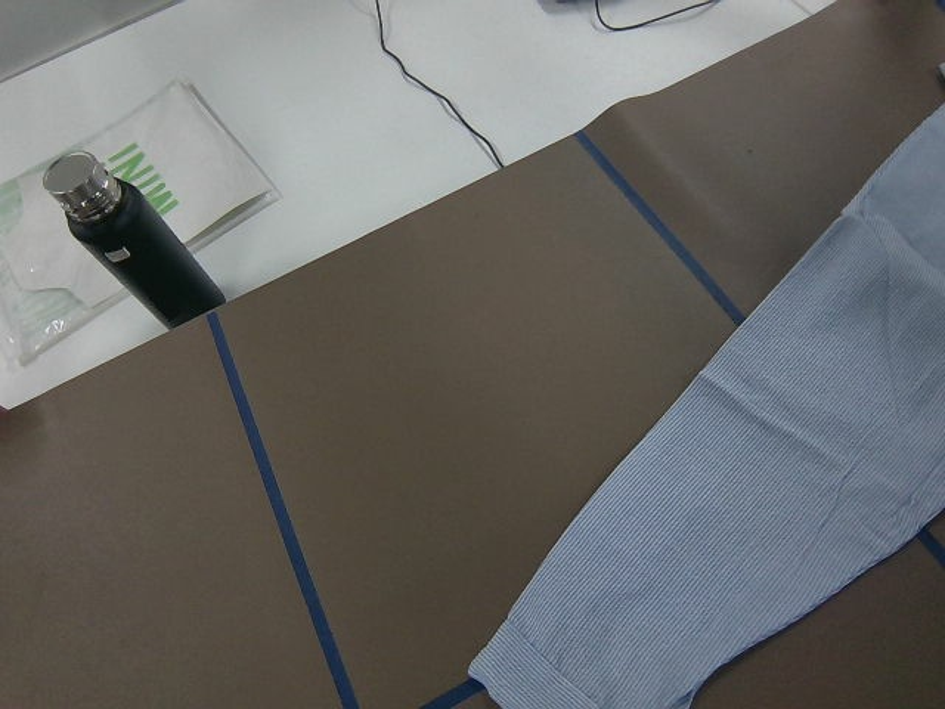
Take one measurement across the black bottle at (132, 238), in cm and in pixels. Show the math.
Physical size ≈ 6.6 cm
Edges: (105, 266), (157, 214)
Apparent size = √((157 - 105)² + (266 - 214)²) = 74 px
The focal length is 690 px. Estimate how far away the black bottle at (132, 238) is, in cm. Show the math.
Depth = focal length × physical size / apparent size = 690 × 6.6 / 74 = 61.5 cm
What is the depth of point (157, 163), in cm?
88.8
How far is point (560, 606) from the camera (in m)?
0.480
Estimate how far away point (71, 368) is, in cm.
75.0
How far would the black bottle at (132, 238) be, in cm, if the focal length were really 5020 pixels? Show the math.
Depth = focal length × physical size / apparent size = 5020 × 6.6 / 74 = 447.7 cm
